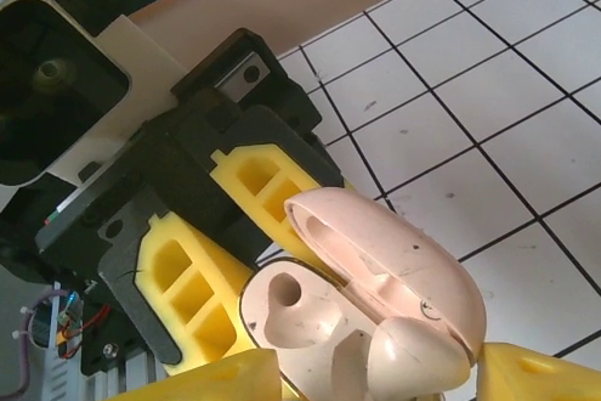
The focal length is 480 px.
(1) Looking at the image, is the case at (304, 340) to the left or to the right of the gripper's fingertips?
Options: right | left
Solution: left
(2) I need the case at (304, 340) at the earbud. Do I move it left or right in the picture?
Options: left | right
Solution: right
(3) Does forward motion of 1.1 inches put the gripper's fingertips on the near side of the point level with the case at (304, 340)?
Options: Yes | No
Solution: No
